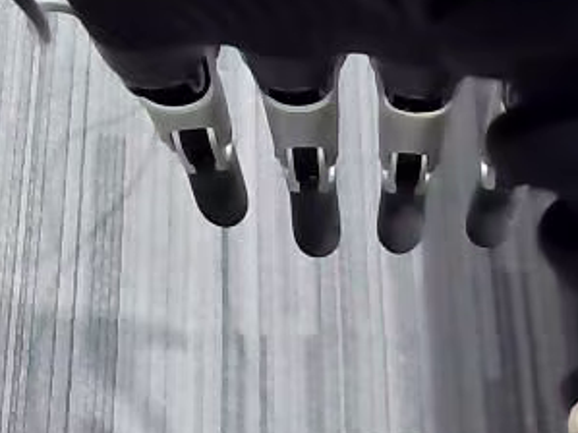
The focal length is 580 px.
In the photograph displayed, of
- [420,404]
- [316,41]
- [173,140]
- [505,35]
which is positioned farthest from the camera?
[420,404]

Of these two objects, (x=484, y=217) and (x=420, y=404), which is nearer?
(x=484, y=217)

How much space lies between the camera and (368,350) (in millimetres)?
607

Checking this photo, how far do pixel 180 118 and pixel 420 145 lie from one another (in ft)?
0.192

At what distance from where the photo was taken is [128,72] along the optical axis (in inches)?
4.92

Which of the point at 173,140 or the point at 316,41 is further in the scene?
the point at 173,140

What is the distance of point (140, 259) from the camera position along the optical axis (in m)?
0.640

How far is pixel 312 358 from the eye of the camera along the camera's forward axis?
0.603 meters

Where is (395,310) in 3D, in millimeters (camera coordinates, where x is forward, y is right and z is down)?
(625, 113, 100)

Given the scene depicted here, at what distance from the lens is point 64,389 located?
0.588m

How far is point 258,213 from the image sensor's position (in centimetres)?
66.5

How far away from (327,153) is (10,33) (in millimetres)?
651

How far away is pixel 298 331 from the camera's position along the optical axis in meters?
0.614

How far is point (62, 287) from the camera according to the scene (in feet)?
2.058

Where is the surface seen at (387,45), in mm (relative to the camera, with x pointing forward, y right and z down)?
(82, 13, -23)

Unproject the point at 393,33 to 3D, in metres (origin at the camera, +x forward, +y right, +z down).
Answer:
(0.079, 0.014, -0.023)

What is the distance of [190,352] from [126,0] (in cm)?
53.9

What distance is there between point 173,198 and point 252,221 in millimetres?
82

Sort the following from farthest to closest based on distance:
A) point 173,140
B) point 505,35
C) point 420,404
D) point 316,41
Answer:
point 420,404 > point 173,140 > point 316,41 > point 505,35

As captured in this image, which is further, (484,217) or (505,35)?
(484,217)

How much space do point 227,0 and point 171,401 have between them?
54.8cm

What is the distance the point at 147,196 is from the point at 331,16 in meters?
0.604

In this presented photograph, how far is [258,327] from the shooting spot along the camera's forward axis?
0.615 metres
